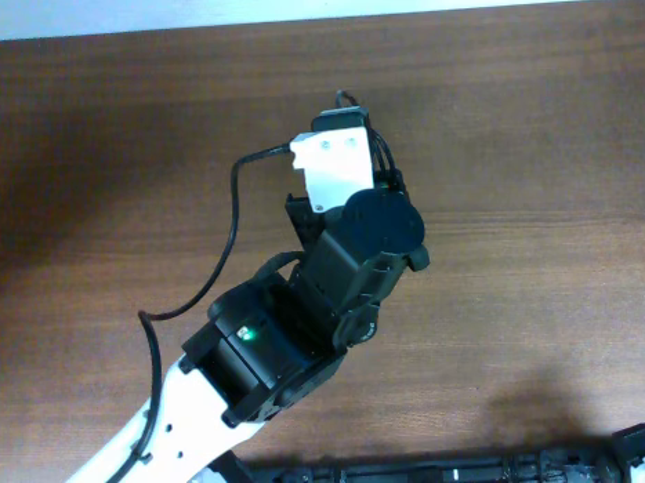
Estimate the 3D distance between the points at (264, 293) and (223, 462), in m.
0.353
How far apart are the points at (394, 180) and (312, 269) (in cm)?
13.1
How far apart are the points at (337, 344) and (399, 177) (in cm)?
15.3
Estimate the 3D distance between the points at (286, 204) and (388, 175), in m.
0.088
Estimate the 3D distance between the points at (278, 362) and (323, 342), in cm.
4.6
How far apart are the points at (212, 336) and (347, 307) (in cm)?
9.1
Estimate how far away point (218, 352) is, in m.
0.402
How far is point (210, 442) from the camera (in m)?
0.390
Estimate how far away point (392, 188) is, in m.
0.505
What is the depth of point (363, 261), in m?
0.380
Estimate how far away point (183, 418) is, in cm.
39.4
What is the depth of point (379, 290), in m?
0.424
